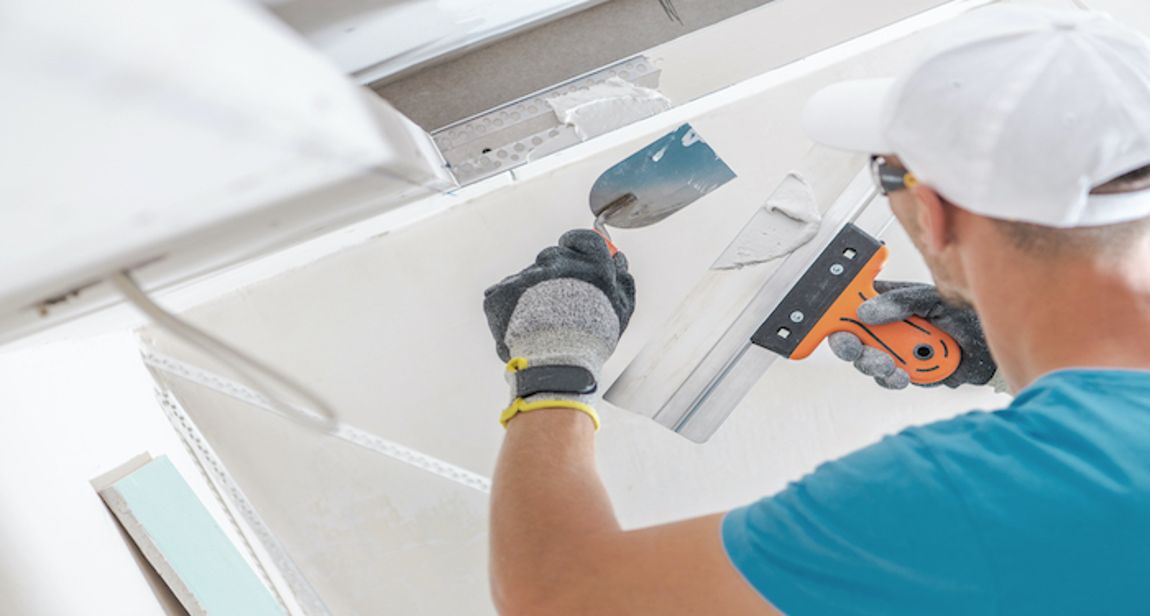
A straight line from the orange tool handle seen at (889, 337) to the yellow wristband seen at (547, 404) would be 35 centimeters long.
The length of the yellow wristband seen at (547, 404) is about 8 centimeters.
The distance from the camera to the orange tool handle seen at (889, 337) is 71 centimeters.
